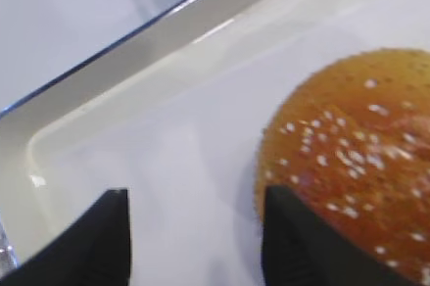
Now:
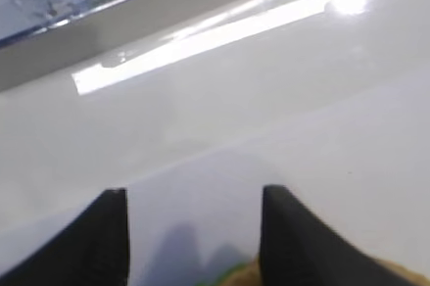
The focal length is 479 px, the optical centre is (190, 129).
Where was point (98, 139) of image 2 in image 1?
[247, 72]
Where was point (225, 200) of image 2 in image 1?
hidden
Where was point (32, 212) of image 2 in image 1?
[205, 131]
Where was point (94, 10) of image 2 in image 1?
out of view
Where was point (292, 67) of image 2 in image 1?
out of view
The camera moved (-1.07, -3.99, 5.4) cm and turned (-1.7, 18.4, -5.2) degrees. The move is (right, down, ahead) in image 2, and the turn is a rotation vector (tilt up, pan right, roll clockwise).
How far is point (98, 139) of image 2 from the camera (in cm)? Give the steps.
Match in image 1: (247, 72)
Lens distortion: small
Corrected for the turn = (247, 72) rotated by (1.7, -18.4, 5.2) degrees = (97, 55)
Parallax in y = 55 - 139 = -84 px
Pixels from centre = 55 - 129 = -74 px
Depth = (focal length × move down - pixels from centre × move ahead) / parallax = (479 × (-3.99) - (-74) × 5.4) / (-84) = (-1911.21 - (-399.6)) / (-84) = -1511.61 / (-84) = 18.0 cm
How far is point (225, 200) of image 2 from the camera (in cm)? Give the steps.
Match in image 1: hidden, so can't triangulate
Depth ≈ 18.0 cm
